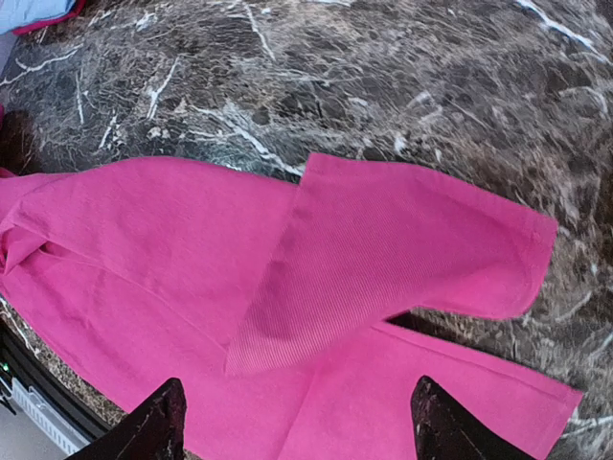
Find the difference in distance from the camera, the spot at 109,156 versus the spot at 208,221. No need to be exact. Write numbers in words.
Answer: fifty-nine millimetres
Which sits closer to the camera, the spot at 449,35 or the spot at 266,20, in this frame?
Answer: the spot at 449,35
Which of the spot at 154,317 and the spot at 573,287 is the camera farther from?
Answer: the spot at 154,317
